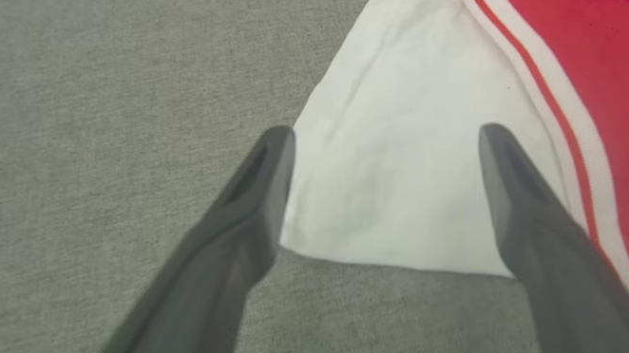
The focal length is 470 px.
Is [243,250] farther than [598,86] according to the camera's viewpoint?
No

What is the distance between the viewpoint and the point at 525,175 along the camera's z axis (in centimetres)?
8.1

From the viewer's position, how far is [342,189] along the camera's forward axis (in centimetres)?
18.4

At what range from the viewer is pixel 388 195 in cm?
18.0

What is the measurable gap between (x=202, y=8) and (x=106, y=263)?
0.425 feet

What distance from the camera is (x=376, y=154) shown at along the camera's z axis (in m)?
0.19

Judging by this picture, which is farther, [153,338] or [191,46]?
[191,46]

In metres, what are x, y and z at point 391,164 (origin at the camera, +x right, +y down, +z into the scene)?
(0.031, -0.005, 0.185)

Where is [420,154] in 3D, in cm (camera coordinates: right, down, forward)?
(4.2, -0.9, 18.4)

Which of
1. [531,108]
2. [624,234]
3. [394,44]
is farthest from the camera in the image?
[394,44]

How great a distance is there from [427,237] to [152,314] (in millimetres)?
118

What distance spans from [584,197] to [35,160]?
221mm

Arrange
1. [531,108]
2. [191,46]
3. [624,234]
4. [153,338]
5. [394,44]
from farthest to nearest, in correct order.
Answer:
[191,46] → [394,44] → [531,108] → [624,234] → [153,338]

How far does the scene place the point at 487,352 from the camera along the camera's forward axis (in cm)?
15.6

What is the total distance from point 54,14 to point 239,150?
143mm

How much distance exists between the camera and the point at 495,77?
0.19 metres

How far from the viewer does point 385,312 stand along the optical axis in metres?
0.17

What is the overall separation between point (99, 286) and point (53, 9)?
0.16 metres

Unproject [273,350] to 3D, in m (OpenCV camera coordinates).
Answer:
(-0.013, 0.057, 0.168)

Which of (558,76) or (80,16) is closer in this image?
(558,76)

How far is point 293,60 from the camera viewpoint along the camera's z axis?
217mm

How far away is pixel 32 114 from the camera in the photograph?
0.748 ft

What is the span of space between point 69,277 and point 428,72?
6.25 inches
